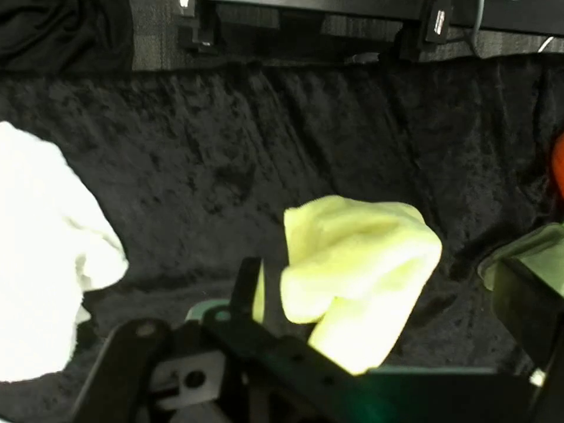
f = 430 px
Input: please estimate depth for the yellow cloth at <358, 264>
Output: 290 mm
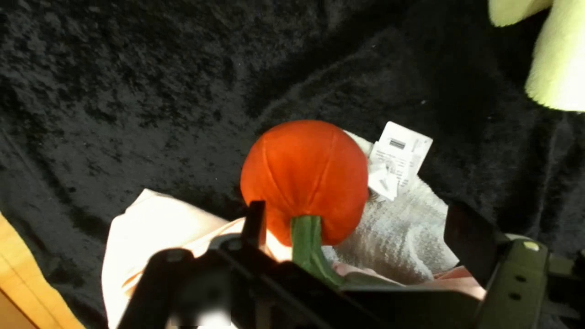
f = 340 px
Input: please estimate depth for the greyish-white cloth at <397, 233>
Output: 220 mm
